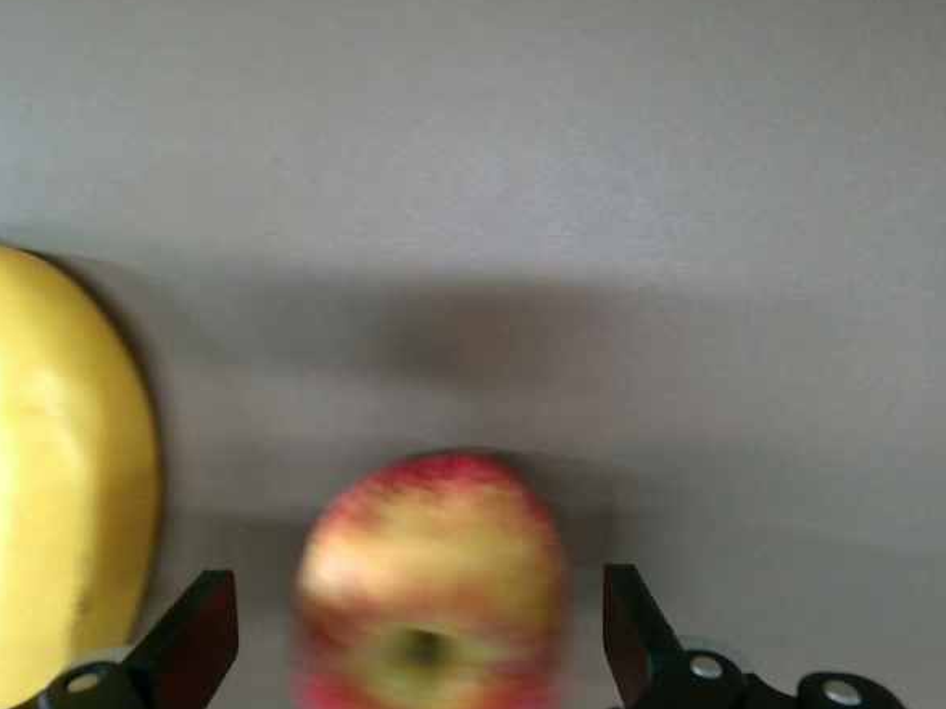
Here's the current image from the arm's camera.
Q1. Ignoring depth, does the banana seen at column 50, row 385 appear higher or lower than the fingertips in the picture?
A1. Higher

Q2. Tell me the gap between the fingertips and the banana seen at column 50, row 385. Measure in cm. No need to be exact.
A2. 11

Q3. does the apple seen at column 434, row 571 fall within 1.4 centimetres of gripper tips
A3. No

